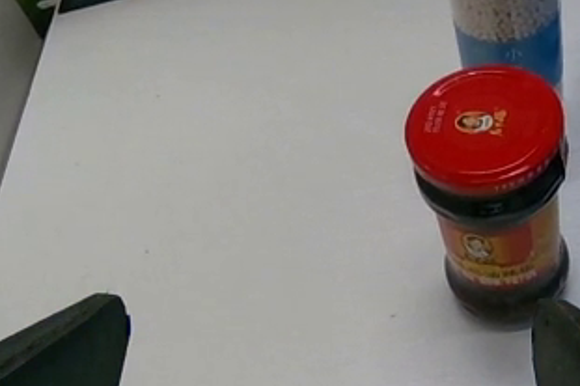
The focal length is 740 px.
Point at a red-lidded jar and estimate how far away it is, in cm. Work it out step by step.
Location: (487, 148)
Endpoints: (423, 195), (555, 193)
Span in pixels = √((555 - 423)² + (195 - 193)²) = 132 px
Physical span ≈ 5.5 cm
Distance from the camera = focal length × physical span / span in pixels = 740 × 5.5 / 132 = 30.8 cm
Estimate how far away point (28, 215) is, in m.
0.54
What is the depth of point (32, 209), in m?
0.55
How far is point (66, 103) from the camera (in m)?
0.61
